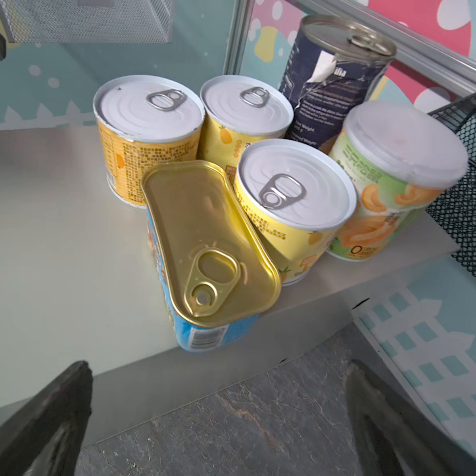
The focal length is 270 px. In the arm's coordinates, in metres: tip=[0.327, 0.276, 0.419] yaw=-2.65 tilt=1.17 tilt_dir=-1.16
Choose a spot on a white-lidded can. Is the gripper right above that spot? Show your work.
White-lidded can: pixel (148, 110)
Spot straight below the gripper: (160, 445)
Gap right in the picture ≈ -0.047 m
Gap up in the picture ≈ 0.156 m
Picture right, in the arm's axes = (cos(yaw), sin(yaw)) = (cos(-2.65), sin(-2.65)) = (-0.882, -0.472)
Picture up, in the arm's axes = (-sin(yaw), cos(yaw)) = (0.472, -0.882)
Move = gap right × picture right + gap up × picture up = -0.047 × (-0.882, -0.472) + 0.156 × (0.472, -0.882) = (0.115, -0.115) m
New position = tip + move = (0.327, 0.276) + (0.115, -0.115) = (0.442, 0.161) m
Distance to move = √(0.115² + (-0.115)²) = 0.163 m
Lined up (within 0.02 m)? 0.163 ≥ 0.02, so no
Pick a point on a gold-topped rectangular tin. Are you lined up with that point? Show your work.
Gold-topped rectangular tin: pixel (221, 280)
Spot straight below the gripper: (160, 445)
Gap right in the picture ≈ 0.005 m
Gap up in the picture ≈ 0.044 m
Picture right, in the arm's axes = (cos(yaw), sin(yaw)) = (cos(-2.65), sin(-2.65)) = (-0.882, -0.472)
Picture up, in the arm's axes = (-sin(yaw), cos(yaw)) = (0.472, -0.882)
Move = gap right × picture right + gap up × picture up = 0.005 × (-0.882, -0.472) + 0.044 × (0.472, -0.882) = (0.016, -0.041) m
New position = tip + move = (0.327, 0.276) + (0.016, -0.041) = (0.343, 0.235) m
Distance to move = √(0.016² + (-0.041)²) = 0.044 m
Lined up (within 0.02 m)? 0.044 ≥ 0.02, so no
